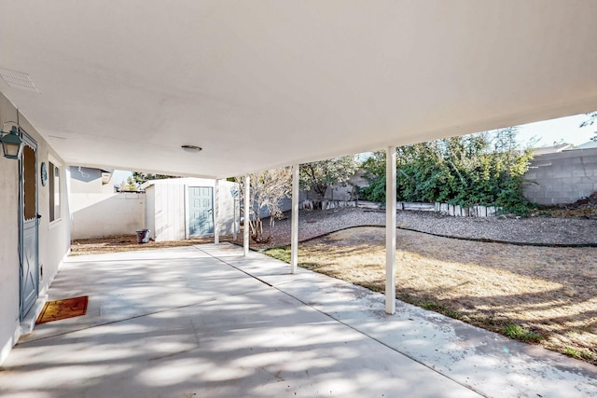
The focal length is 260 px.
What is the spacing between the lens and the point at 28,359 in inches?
93.9

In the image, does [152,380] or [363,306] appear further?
[363,306]

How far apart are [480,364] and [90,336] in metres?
3.88

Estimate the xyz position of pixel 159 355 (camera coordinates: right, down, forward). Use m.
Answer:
(-1.30, 1.47, 2.45)

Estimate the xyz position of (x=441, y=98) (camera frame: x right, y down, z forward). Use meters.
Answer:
(1.14, -0.80, 2.08)

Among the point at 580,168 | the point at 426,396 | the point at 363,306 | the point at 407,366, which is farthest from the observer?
the point at 580,168

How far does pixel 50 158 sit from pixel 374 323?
5.95 meters

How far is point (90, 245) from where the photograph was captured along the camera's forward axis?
787 centimetres

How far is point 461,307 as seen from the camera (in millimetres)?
3564

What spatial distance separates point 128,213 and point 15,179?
7.65 m

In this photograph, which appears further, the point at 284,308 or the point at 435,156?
the point at 435,156

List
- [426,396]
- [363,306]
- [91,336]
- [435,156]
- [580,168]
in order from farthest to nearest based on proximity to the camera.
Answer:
[435,156], [580,168], [363,306], [91,336], [426,396]

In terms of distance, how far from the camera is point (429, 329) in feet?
9.71

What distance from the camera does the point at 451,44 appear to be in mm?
1375

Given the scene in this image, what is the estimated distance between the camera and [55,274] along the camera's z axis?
484 centimetres

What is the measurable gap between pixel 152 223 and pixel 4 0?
350 inches

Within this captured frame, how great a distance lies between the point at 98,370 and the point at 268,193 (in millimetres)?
6531

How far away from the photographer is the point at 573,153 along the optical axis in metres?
5.62

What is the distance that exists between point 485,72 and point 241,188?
8.10 m

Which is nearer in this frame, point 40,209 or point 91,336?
point 91,336

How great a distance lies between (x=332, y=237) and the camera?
812 centimetres

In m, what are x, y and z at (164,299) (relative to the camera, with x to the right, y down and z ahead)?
(-1.96, 1.47, 3.81)

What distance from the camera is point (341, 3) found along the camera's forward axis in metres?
1.12
